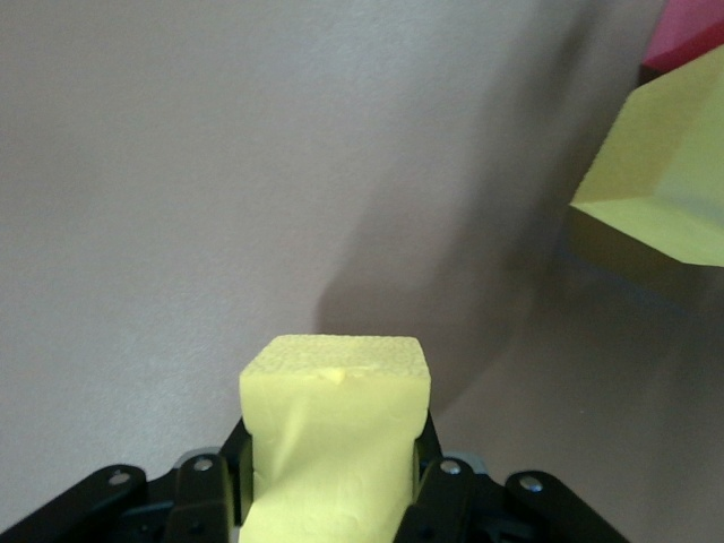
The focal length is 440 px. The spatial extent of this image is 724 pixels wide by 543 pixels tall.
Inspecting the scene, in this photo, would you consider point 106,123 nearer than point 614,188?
No

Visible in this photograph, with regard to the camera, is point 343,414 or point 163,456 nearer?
point 343,414

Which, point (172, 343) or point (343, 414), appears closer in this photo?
point (343, 414)

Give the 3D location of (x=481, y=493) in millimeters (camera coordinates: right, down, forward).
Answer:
(30, 56, 111)

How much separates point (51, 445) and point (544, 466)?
9.77 inches

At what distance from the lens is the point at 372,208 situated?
20.6 cm

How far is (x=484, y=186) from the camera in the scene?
205 millimetres

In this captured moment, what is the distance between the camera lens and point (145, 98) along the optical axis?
201 millimetres

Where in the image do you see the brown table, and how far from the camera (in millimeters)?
[226, 170], 204 millimeters

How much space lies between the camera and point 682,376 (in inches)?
8.42

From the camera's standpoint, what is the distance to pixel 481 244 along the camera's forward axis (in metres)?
0.208

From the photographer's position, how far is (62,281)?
0.209 metres

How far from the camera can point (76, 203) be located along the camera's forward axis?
0.675 ft

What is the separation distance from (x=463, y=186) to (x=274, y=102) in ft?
0.314

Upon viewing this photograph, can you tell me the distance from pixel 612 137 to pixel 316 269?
0.149m

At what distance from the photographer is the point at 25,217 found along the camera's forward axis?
20.6cm

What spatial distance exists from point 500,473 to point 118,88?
26.1cm

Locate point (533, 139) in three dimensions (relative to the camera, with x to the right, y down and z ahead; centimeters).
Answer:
(7.8, -6.4, 20.3)
